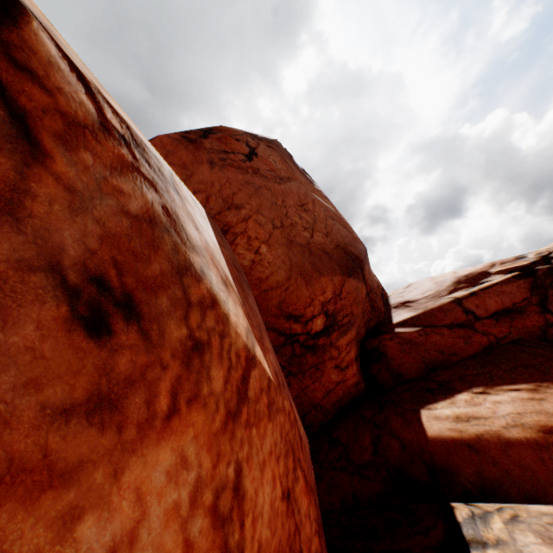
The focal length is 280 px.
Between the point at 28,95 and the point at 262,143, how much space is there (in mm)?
11801

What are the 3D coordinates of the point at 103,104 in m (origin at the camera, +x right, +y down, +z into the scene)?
(-1.17, -1.16, 1.86)

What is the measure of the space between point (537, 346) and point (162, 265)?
1190 centimetres

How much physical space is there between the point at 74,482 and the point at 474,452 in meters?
8.19

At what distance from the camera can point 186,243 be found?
2.30 meters

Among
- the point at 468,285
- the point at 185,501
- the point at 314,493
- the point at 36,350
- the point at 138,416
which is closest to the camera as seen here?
the point at 36,350

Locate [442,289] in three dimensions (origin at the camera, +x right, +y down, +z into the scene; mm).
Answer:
(7623, 574, 12672)

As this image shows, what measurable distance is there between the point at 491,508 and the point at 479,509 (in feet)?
0.76

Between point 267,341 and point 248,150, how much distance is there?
8.27 metres

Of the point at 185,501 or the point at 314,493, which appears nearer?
the point at 185,501

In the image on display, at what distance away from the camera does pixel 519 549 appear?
4.10 meters

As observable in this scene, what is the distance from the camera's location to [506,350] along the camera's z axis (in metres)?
9.19

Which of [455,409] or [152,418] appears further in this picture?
[455,409]

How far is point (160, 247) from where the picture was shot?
6.27 feet

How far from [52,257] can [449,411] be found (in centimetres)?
919

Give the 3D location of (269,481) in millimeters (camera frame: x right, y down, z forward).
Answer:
(-70, 1955, 2635)

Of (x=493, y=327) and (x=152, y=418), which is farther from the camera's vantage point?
(x=493, y=327)

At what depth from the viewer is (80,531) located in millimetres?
1089

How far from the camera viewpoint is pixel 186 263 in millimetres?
2156

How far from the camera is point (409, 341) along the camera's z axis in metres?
10.1

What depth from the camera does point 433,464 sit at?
647 centimetres

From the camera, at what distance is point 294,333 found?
28.2ft

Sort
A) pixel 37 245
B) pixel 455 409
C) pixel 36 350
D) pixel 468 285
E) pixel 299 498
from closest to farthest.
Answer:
pixel 36 350 < pixel 37 245 < pixel 299 498 < pixel 455 409 < pixel 468 285
